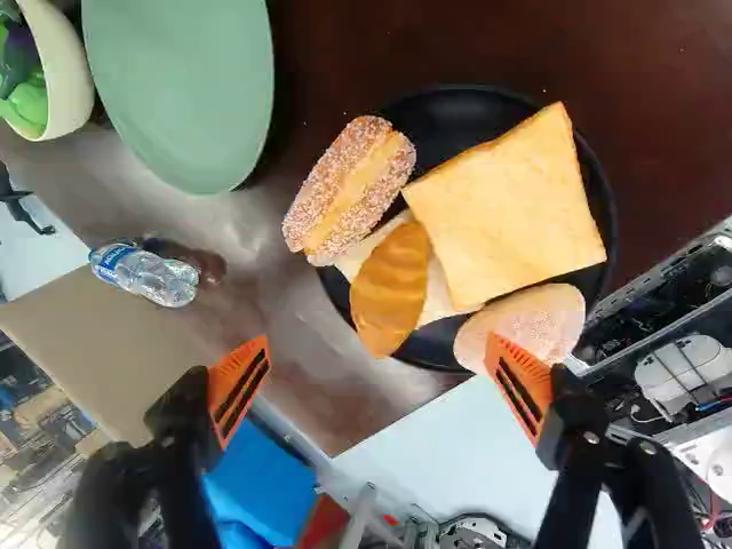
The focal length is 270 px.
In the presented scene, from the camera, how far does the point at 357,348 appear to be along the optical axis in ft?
1.119

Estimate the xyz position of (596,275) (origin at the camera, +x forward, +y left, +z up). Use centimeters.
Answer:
(20.1, -16.4, 0.7)

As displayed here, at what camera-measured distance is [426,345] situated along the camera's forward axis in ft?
0.955

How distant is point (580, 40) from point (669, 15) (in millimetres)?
46

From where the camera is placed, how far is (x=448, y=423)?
1.382 metres

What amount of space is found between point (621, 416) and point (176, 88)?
1.046 metres

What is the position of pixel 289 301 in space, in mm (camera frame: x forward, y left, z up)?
(349, 111, -21)

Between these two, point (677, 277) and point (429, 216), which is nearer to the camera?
point (429, 216)

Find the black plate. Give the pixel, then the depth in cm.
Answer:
(453, 109), 19.3 cm

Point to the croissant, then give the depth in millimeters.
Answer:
[390, 292], 218 millimeters

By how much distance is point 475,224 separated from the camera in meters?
0.194

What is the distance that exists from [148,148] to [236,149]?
5.19 inches

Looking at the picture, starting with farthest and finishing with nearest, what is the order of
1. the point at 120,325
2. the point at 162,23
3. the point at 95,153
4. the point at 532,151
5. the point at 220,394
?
1. the point at 120,325
2. the point at 95,153
3. the point at 162,23
4. the point at 532,151
5. the point at 220,394

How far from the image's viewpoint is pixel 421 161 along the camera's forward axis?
22.2 cm

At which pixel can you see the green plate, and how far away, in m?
[183, 92], 0.272 m

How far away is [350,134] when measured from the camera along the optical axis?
183 millimetres

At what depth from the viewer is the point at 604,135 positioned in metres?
0.174

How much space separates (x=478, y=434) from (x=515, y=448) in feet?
0.592

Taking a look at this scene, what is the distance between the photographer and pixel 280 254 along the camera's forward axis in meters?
0.322

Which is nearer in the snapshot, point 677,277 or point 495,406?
point 677,277
